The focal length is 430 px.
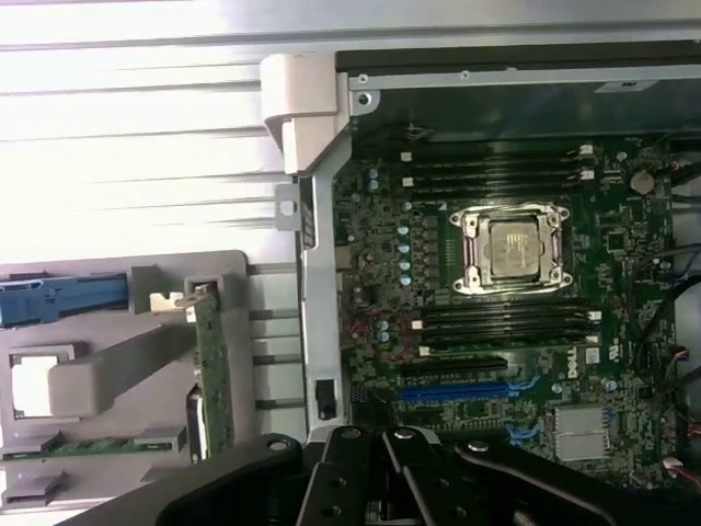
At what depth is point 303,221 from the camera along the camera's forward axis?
0.22 m

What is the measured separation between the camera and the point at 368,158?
356 mm

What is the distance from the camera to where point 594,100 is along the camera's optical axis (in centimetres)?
26.9

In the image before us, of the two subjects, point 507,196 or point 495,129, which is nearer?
point 495,129

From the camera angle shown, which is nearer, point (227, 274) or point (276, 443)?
point (276, 443)

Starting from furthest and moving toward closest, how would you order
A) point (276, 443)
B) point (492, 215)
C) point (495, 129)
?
point (492, 215), point (495, 129), point (276, 443)

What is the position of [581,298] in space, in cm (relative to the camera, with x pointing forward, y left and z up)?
(36.0, -19.4, -2.6)

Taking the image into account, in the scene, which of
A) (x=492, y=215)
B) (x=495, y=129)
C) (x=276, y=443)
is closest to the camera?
(x=276, y=443)

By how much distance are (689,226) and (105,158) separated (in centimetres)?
51.7

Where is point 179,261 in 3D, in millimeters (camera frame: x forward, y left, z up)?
(370, 147, 6)

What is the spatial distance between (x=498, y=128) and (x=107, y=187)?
33.0cm

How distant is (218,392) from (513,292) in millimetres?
248

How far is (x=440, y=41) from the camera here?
369mm

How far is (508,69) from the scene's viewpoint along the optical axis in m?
0.21

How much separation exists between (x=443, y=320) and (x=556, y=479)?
0.895ft

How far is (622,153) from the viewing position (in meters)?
0.36

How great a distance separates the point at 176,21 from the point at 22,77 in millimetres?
142

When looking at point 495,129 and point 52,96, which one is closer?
point 495,129

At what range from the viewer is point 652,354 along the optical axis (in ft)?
1.19

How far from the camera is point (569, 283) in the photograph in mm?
362

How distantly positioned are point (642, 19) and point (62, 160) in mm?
516

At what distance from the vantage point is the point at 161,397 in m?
0.37

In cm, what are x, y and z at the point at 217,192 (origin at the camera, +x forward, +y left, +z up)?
(37.5, 11.5, 6.6)
